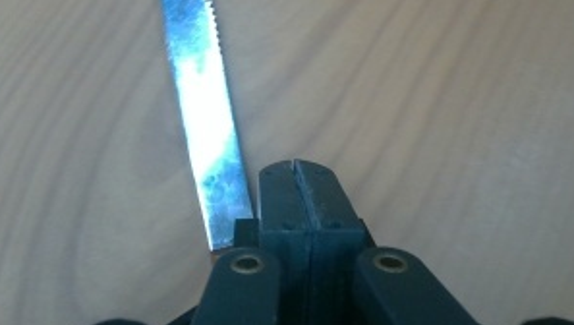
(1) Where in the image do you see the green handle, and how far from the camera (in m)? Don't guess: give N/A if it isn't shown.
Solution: N/A
